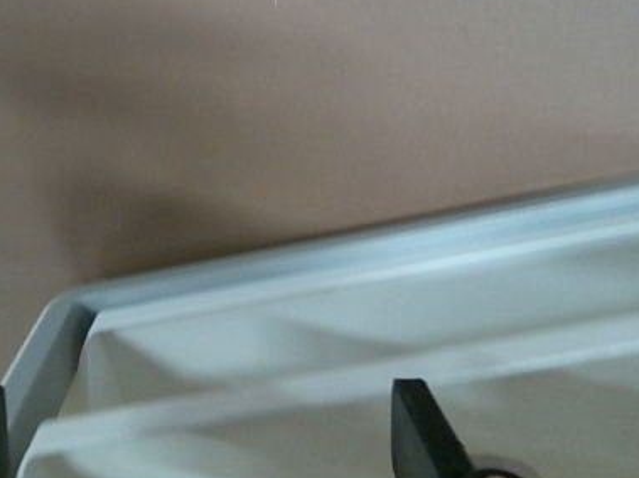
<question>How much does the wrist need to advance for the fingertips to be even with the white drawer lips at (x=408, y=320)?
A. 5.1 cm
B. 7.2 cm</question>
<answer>B</answer>
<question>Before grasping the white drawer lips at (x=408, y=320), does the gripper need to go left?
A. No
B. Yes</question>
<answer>A</answer>
